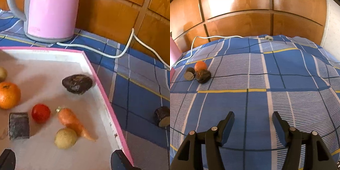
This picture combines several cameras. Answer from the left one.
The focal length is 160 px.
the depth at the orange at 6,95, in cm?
Close to 20.0 cm.

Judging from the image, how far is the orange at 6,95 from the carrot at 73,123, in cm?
Around 9.7 cm.

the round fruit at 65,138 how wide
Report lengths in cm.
Around 2.5 cm, I'd say.

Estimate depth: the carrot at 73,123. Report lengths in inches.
Roughly 8.1 in.

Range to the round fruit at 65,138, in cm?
Depth: 18.3 cm.

